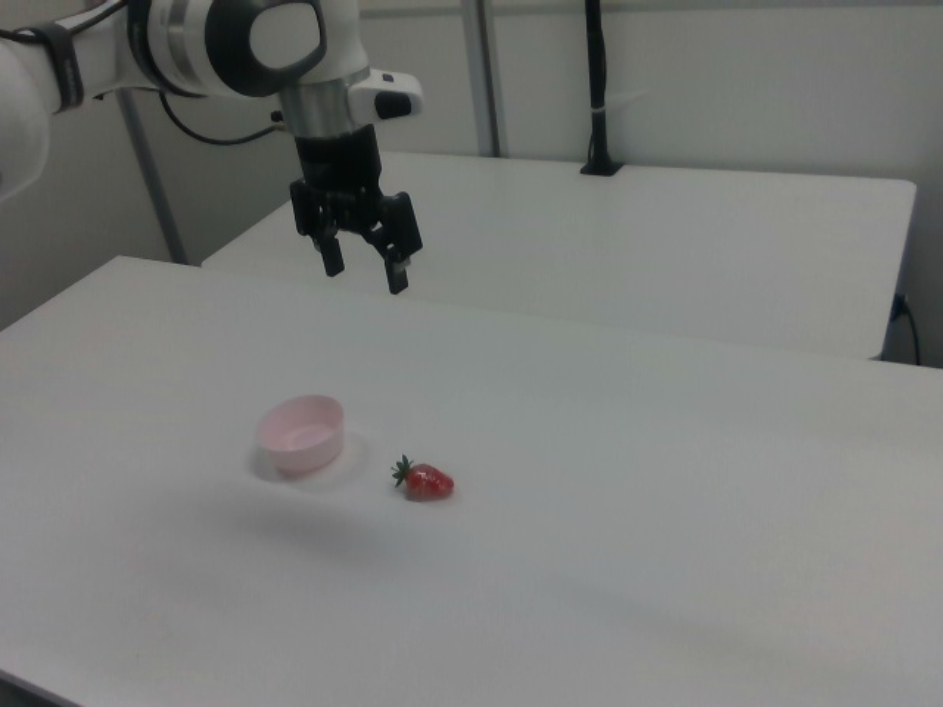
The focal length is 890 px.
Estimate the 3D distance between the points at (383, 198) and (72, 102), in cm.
27.5
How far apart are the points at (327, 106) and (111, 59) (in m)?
0.178
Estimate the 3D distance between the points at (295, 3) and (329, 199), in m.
0.215
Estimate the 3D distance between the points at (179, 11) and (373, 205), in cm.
24.1
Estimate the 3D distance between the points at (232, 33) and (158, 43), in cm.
7.5
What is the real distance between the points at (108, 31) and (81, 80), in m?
0.050
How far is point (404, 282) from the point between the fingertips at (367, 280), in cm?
5.6
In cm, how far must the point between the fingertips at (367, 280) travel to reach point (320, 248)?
6.0
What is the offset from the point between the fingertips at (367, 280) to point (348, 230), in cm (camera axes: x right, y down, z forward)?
-1.4, -4.6, -4.1
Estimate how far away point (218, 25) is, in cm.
67.6
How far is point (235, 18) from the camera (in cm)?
67.7
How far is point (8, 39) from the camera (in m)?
0.650
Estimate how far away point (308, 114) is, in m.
0.791
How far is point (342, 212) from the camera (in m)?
0.864
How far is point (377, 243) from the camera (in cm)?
86.6
